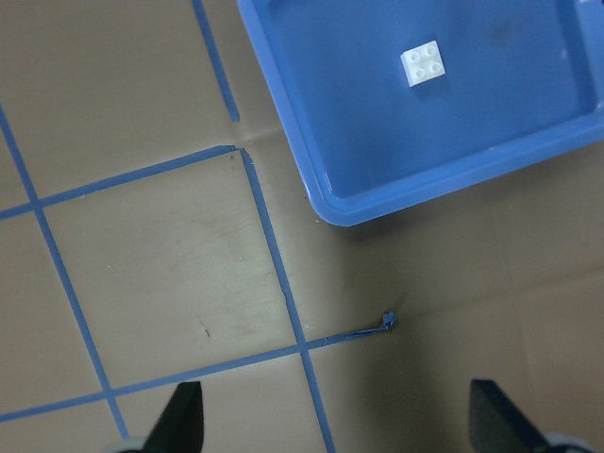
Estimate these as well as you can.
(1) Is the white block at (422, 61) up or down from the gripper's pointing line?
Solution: up
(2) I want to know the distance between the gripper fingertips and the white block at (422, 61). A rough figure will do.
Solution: 0.35 m
